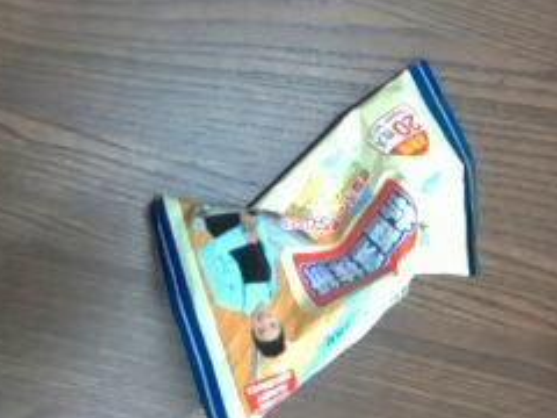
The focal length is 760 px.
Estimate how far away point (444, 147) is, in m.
0.447
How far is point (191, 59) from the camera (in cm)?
45.9
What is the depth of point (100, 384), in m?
0.444
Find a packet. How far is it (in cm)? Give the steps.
Pixel: (291, 268)
Endpoints: (182, 328), (473, 175)
Apparent span = sqrt((473 - 182)^2 + (328 - 175)^2) = 329 px
Physical span ≈ 19.4 cm
Depth = focal length * physical span / apparent span = 760 * 19.4 / 329 = 44.8 cm
